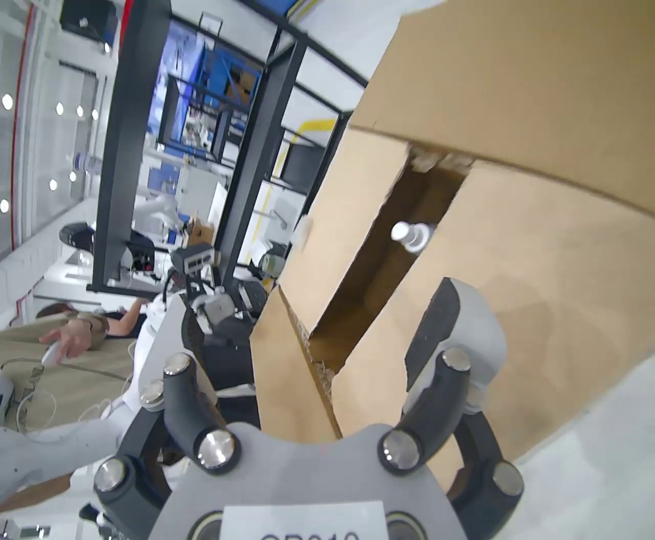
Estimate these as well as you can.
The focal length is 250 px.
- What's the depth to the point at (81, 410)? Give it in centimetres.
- roughly 54.0 centimeters
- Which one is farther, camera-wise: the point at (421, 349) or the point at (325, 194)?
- the point at (325, 194)
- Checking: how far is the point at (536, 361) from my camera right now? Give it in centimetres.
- roughly 11.3 centimeters
